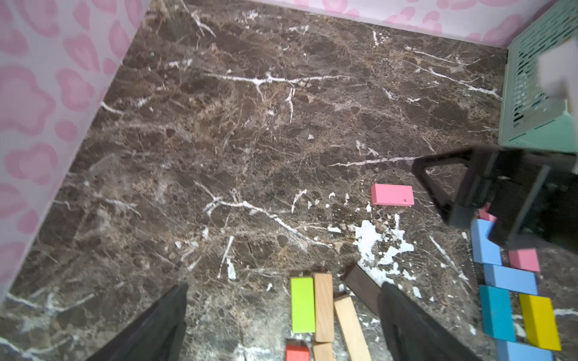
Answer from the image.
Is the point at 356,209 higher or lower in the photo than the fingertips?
The point at 356,209 is higher in the photo.

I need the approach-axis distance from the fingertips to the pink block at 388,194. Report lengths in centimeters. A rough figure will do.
Roughly 21 centimeters ahead of the tips.

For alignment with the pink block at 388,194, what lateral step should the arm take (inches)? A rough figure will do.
Approximately 7 inches to the right.

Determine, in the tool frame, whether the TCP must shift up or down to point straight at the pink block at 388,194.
For pointing at the pink block at 388,194, the required vertical shift in the end effector's frame is down.

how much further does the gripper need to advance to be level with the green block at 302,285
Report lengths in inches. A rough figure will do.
Still 5 inches.

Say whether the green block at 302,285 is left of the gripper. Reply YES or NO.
NO

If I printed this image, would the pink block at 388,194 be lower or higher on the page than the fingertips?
In the image, the pink block at 388,194 appears higher than the fingertips.

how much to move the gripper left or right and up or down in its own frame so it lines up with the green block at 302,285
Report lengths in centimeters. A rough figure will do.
Shift 3 centimeters to the right and 15 centimeters down.

